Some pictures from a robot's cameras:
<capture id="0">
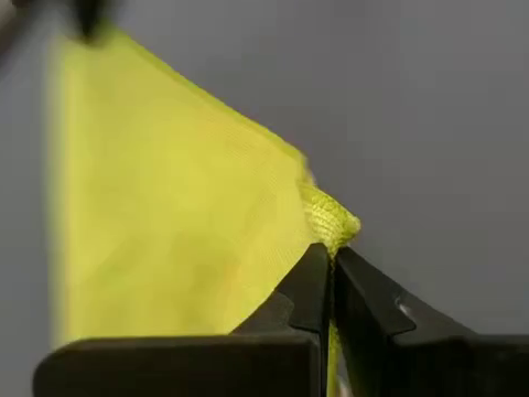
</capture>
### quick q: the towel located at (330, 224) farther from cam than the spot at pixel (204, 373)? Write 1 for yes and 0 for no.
1

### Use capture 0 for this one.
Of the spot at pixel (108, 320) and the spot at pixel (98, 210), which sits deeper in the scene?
The spot at pixel (98, 210).

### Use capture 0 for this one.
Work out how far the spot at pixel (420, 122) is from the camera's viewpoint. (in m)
0.293m.

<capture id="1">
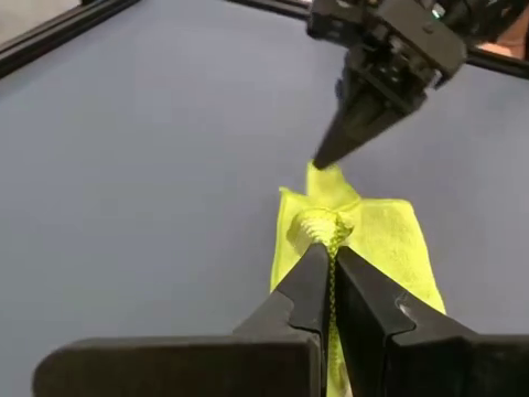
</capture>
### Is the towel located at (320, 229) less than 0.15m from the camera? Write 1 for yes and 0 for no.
1

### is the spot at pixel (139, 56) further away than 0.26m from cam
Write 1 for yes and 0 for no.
1

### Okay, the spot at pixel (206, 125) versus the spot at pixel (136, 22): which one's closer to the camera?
The spot at pixel (206, 125).

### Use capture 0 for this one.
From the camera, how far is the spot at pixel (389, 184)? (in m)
0.269m.

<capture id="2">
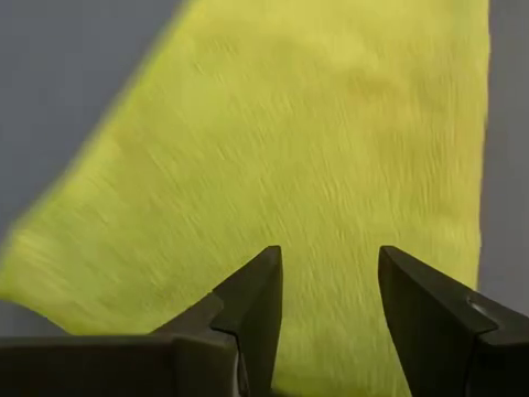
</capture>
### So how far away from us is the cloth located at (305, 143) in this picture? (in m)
0.153m.

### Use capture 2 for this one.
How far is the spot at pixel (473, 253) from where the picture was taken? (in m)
0.140m.

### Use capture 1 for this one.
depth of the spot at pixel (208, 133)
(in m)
0.417m.

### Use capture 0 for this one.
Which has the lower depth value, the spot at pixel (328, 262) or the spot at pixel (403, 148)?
The spot at pixel (328, 262).

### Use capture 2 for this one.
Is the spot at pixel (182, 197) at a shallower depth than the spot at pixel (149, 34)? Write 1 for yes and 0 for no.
1

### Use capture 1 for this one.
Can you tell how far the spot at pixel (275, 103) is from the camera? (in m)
0.479m.

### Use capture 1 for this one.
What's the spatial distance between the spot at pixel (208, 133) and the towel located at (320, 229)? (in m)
0.324m.

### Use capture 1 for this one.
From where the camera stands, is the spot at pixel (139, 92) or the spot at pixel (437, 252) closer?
The spot at pixel (437, 252).

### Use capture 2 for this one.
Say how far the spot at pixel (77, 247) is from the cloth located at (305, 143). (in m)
0.094m.

